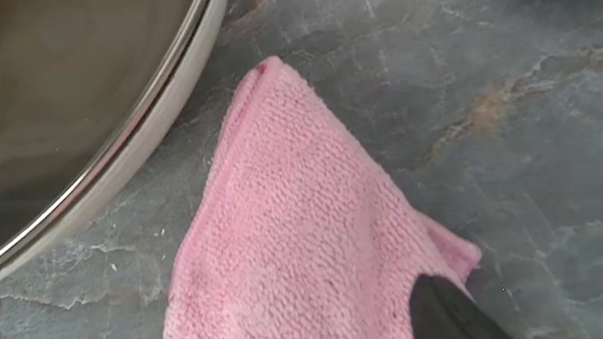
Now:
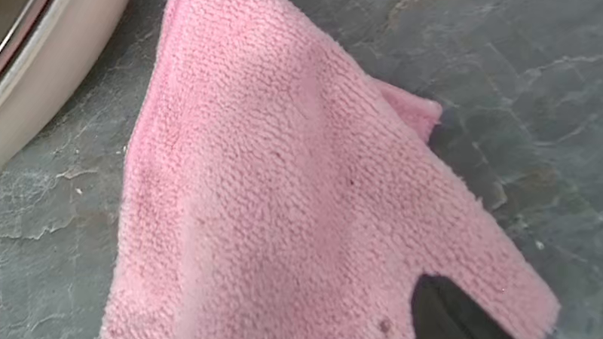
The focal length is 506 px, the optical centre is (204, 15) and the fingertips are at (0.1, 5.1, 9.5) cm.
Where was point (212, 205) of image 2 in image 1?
[264, 323]
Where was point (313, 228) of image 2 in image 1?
out of view
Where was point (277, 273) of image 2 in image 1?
out of view
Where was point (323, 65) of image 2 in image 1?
[375, 198]
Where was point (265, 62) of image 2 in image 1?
[323, 189]
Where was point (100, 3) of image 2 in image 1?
[175, 102]
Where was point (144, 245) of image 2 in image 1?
out of view
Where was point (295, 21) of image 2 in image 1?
[353, 152]
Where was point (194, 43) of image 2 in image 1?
[255, 157]
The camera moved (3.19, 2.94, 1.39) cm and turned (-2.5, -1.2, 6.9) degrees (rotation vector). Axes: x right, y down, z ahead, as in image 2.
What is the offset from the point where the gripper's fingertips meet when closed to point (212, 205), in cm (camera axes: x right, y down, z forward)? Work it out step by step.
In image 1: (264, 323)
Lens distortion: small
Without the rotation = (264, 323) rotated by (2.5, 1.2, -6.9) degrees = (308, 285)
Disparity in x = 308 - 212 = 96 px
Pixels from centre = 308 - 204 = 104 px
Depth = (focal length * move right - pixels from centre * move ahead) / disparity = (506 * 3.19 - 104 * 1.39) / 96 = (1614.14 - 144.56) / 96 = 1469.58 / 96 = 15.3 cm
Right of the camera: about 0.2 cm
Down from the camera: about 5.3 cm
Offset = (right, down, depth) - fingertips = (0.2, 5.3, 15.3) - (0.1, 5.1, 9.5) = (0.1, 0.2, 5.8) cm
Between the fingers? no
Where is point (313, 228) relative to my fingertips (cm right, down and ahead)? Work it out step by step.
In image 1: out of view, so can't triangulate
Estimated depth: about 15.0 cm
Right of the camera: about 3.2 cm
Down from the camera: about 5.9 cm
Offset = (right, down, depth) - fingertips = (3.2, 5.9, 15.0) - (0.1, 5.1, 9.5) = (3.1, 0.8, 5.5) cm
Between the fingers? no
